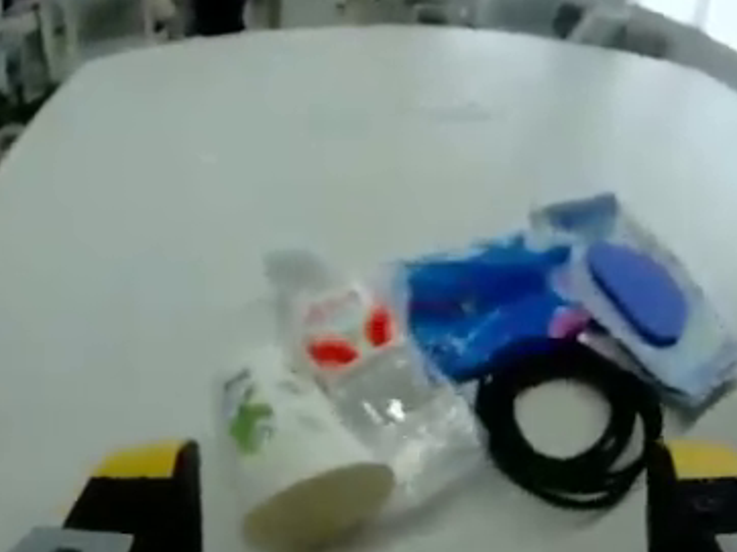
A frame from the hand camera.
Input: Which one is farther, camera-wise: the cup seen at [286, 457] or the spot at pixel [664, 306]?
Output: the spot at pixel [664, 306]
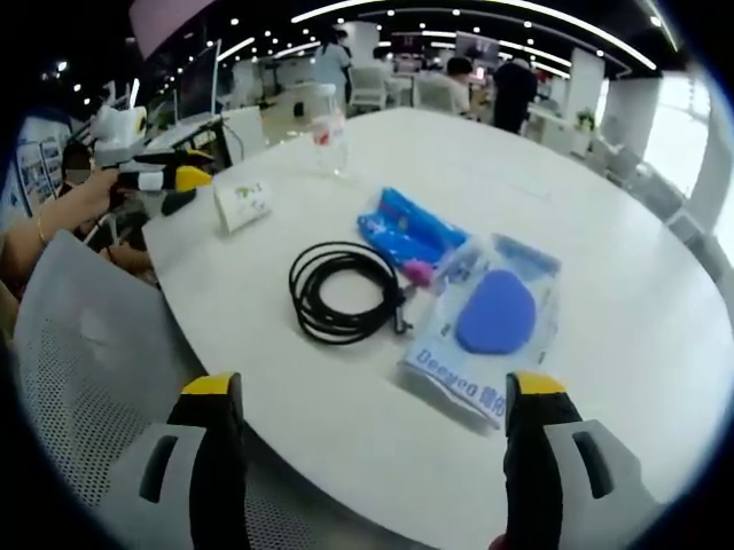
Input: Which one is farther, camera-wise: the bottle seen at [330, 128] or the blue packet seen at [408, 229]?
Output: the bottle
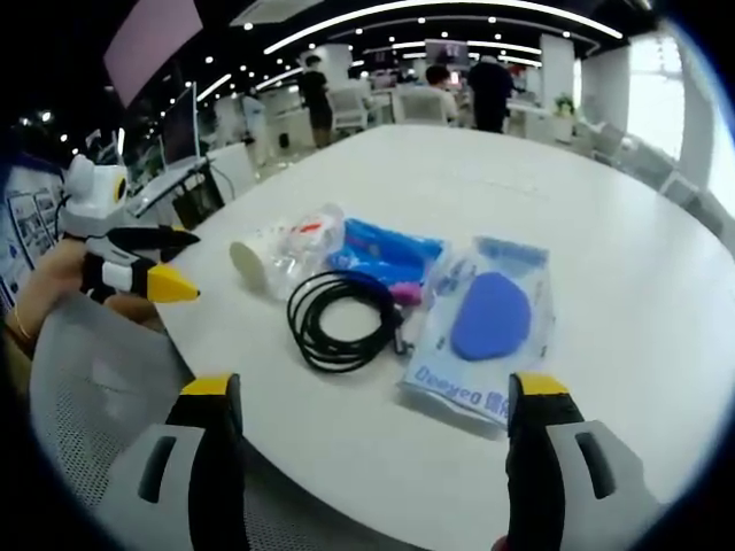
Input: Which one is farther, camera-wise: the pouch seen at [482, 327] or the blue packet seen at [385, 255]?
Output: the blue packet
